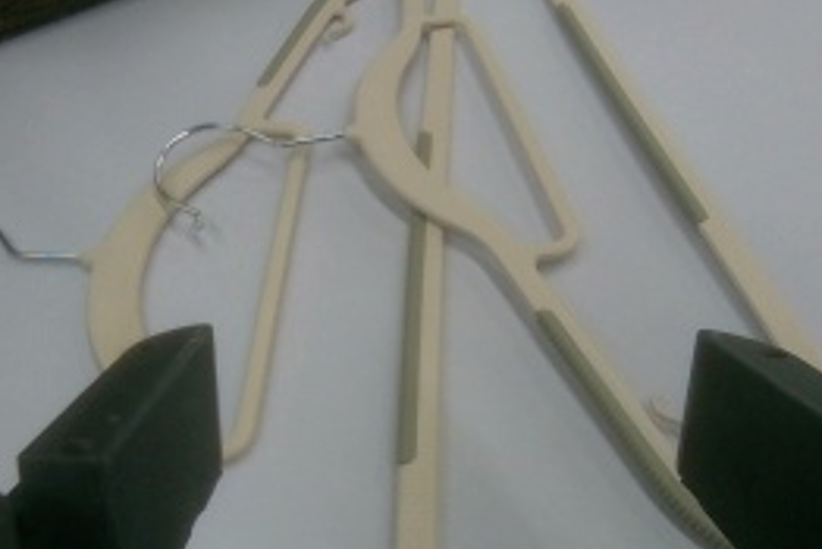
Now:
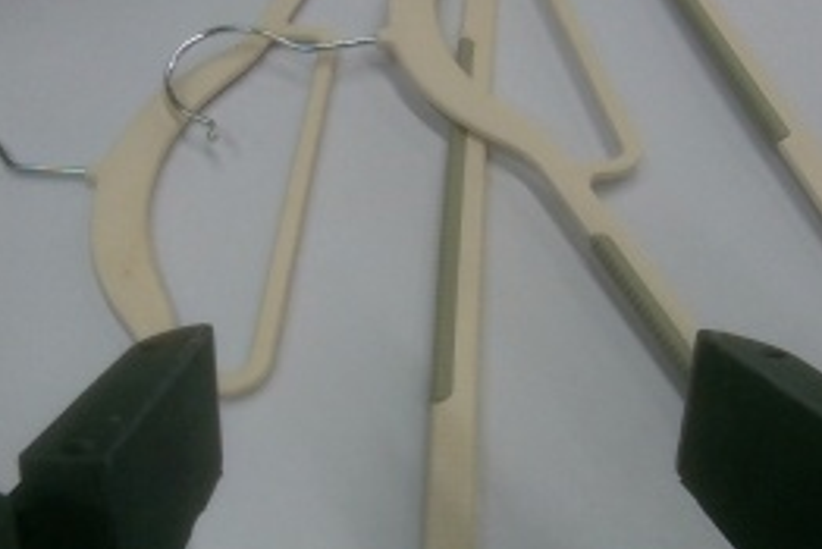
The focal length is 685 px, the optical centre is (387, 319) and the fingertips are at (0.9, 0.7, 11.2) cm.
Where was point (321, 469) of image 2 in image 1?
[301, 528]
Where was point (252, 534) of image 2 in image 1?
out of view
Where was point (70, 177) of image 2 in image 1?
[68, 263]
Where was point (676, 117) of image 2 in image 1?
[610, 203]
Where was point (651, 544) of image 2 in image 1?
out of view
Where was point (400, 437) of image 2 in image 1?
[370, 500]
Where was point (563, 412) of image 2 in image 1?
[514, 471]
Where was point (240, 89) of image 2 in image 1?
[221, 180]
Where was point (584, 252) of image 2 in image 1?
[531, 326]
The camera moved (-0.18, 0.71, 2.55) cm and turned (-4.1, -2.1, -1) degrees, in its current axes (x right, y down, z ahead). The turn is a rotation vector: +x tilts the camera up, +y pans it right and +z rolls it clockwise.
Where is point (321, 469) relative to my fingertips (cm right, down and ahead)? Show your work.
Same point in image 1: (301, 528)
Lens distortion: small
With the camera's turn undone = (301, 528) rotated by (4.1, 2.1, 1) degrees = (325, 473)
Parallax in x = 325 - 321 = 4 px, too small to triangulate
Depth ≈ 17.9 cm
Right of the camera = (x - centre x) * depth / focal length = (321 - 387) * 17.9 / 685 = -1.7 cm
Down from the camera = (y - centre y) * depth / focal length = (469 - 319) * 17.9 / 685 = 3.9 cm
From the fingertips = (right, down, depth) - fingertips = (-1.7, 3.9, 17.9) - (0.9, 0.7, 11.2) = (-2.6, 3.2, 6.7) cm
Would the fingertips close on that exact spot? no
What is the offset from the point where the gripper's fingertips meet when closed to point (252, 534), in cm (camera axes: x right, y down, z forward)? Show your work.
Same point in image 1: out of view, so can't triangulate
Depth ≈ 17.1 cm
Right of the camera = (x - centre x) * depth / focal length = (252 - 387) * 17.1 / 685 = -3.4 cm
Down from the camera = (y - centre y) * depth / focal length = (534 - 319) * 17.1 / 685 = 5.4 cm
From the fingertips = (right, down, depth) - fingertips = (-3.4, 5.4, 17.1) - (0.9, 0.7, 11.2) = (-4.3, 4.7, 5.9) cm
Would the fingertips close on that exact spot? no
